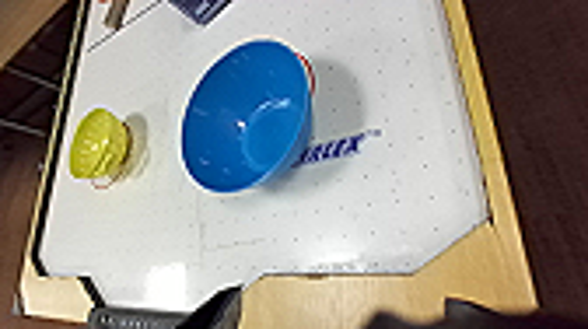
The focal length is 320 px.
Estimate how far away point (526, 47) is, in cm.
91.2
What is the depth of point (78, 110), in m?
0.681
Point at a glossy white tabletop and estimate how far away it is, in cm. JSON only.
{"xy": [386, 211], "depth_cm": 26.4}
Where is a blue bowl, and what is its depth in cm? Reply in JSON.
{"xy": [246, 113], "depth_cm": 36.8}
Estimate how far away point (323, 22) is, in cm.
35.7
